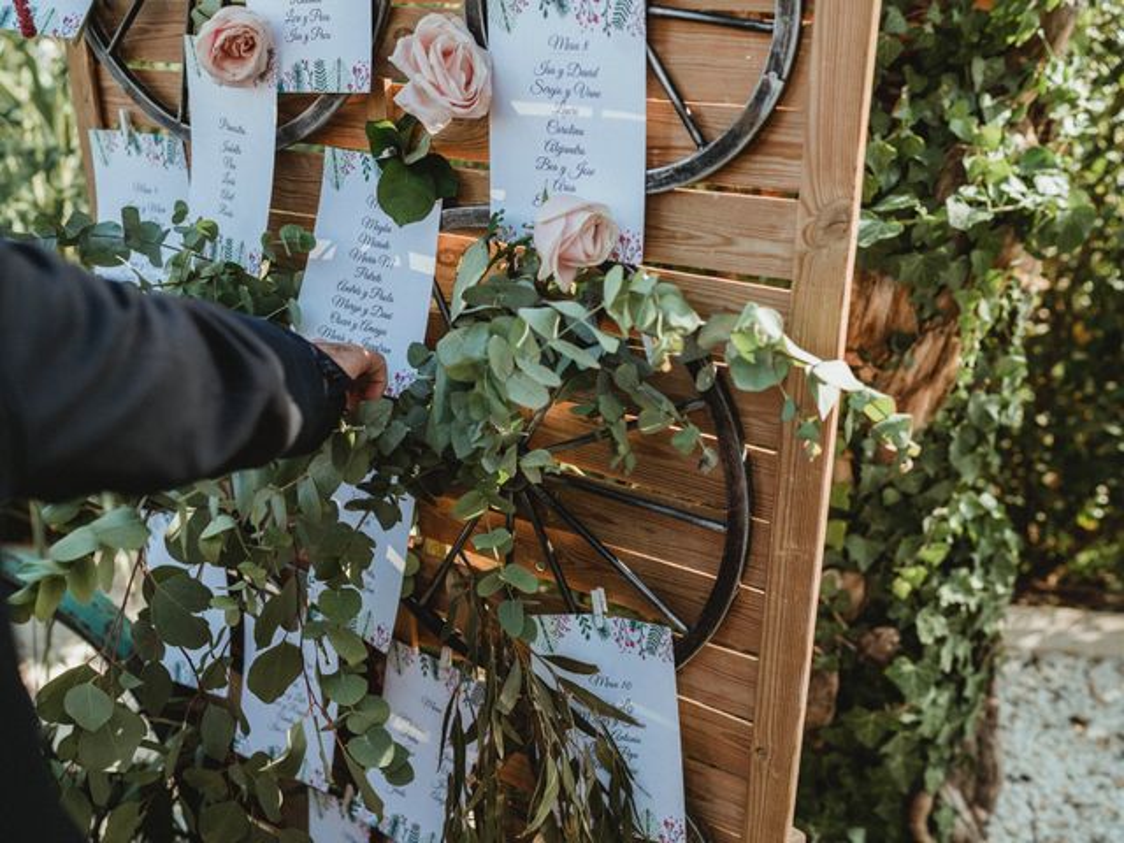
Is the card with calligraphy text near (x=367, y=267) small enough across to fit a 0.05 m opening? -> No.
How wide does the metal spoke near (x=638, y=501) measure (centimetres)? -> About 1.0 cm across.
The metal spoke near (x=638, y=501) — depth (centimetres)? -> I'd estimate 134.9 cm.
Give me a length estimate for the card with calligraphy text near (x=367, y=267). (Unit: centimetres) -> I'd guess 20.2 cm.
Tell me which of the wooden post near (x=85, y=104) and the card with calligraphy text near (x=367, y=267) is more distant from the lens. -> The farther one is the wooden post.
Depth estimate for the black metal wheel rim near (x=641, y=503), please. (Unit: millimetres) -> 1348 mm from the camera.
